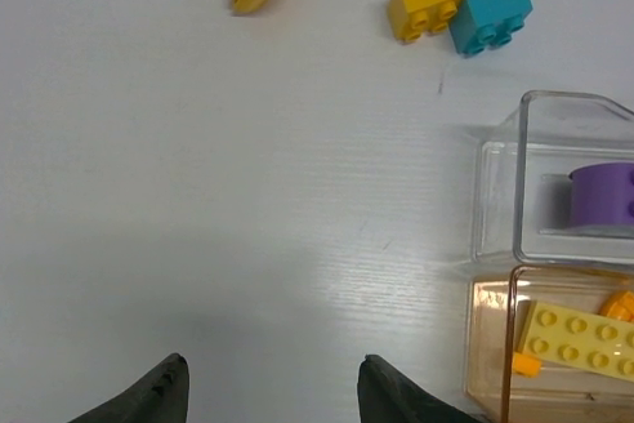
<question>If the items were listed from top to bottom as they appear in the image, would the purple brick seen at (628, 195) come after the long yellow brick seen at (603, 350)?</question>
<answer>No</answer>
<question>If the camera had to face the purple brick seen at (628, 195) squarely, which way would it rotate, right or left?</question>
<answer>Right</answer>
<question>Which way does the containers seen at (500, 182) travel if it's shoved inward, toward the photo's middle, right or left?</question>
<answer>Left</answer>
